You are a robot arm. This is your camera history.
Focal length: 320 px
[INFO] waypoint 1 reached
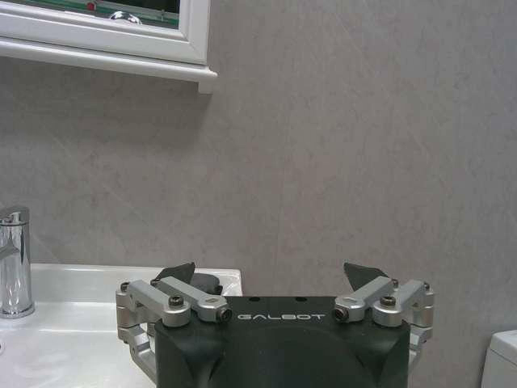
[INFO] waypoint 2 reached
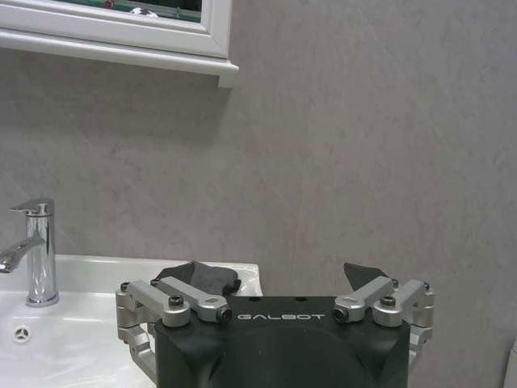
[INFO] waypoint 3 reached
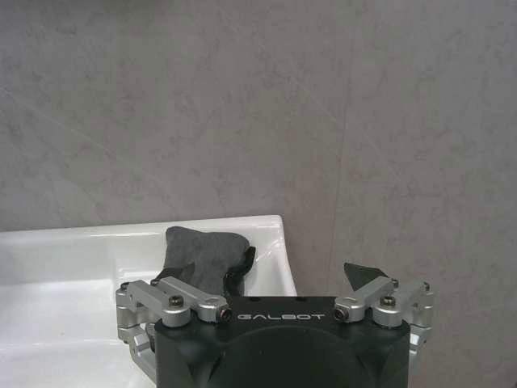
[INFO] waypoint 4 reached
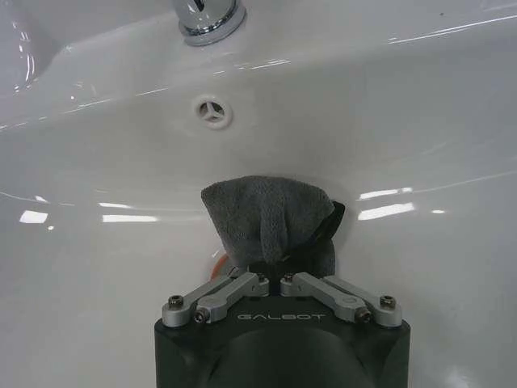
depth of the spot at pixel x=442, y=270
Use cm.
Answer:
22.5 cm
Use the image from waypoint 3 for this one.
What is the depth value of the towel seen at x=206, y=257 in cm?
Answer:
36.3 cm
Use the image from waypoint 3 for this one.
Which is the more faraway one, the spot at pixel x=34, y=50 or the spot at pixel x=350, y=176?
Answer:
The spot at pixel x=350, y=176
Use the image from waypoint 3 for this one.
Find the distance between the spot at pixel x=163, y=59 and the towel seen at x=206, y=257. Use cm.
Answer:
22.3 cm
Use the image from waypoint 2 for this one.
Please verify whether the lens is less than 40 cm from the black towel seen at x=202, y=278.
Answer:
No
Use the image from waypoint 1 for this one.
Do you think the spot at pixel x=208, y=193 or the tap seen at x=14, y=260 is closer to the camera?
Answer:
The tap seen at x=14, y=260
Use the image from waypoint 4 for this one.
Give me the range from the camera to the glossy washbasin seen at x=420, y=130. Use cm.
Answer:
20.6 cm
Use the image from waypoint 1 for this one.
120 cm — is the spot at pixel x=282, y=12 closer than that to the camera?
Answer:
Yes
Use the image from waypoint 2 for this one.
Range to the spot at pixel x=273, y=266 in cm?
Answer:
71.9 cm
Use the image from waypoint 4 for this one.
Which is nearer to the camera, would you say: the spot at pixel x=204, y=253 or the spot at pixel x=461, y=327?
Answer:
The spot at pixel x=461, y=327
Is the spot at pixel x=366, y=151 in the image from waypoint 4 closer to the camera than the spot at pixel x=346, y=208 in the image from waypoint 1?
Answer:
Yes
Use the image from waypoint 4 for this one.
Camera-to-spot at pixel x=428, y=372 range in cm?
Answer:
20.6 cm
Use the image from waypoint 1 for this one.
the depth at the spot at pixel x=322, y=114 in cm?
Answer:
69.9 cm
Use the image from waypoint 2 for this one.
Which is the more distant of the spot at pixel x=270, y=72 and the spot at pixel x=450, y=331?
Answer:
The spot at pixel x=450, y=331
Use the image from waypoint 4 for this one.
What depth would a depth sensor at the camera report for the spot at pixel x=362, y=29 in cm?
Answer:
18.8 cm
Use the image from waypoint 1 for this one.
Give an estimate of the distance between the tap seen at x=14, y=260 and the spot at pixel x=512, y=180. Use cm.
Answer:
110.6 cm
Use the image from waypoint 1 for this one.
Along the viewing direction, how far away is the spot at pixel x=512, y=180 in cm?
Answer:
80.1 cm
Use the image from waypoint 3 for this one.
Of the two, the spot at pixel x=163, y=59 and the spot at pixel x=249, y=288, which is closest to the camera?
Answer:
The spot at pixel x=163, y=59
